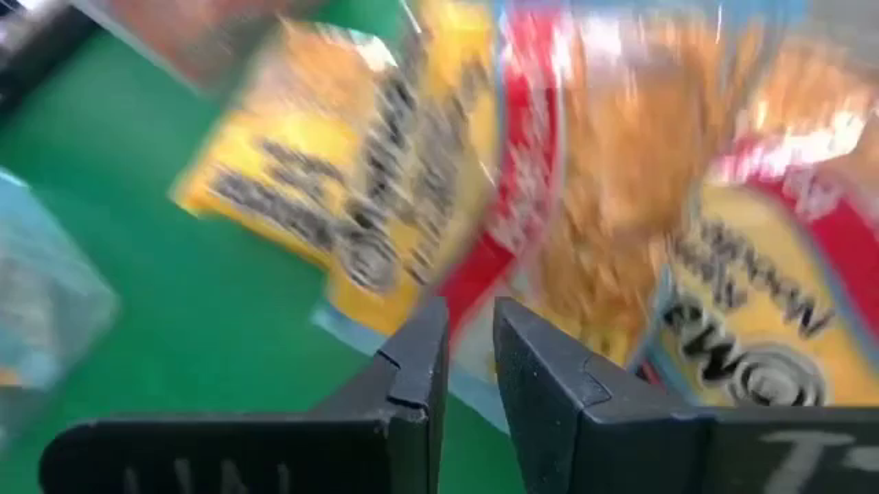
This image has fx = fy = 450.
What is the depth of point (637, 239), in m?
0.11
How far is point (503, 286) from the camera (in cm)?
12.3
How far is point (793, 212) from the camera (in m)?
0.12
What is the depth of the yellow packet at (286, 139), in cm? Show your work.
Physical size ≈ 10.6 cm
Endpoints: (251, 228), (331, 28)
Size in pixels = √((331 − 251)² + (228 − 28)²) = 215 px
Distance from the camera = focal length × physical size / size in pixels = 450 × 10.6 / 215 = 22.2 cm
